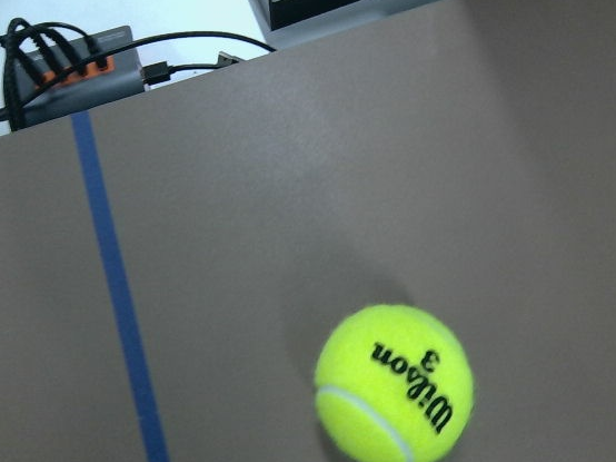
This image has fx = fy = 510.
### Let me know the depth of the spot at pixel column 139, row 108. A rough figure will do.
29 cm.

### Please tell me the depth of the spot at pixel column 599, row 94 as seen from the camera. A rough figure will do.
30 cm.

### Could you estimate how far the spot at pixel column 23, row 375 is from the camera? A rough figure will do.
25 cm.

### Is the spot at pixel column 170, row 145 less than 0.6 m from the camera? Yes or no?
Yes.

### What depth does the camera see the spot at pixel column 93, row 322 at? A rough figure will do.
26 cm.

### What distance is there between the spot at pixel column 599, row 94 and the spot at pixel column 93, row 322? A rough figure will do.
31 cm.

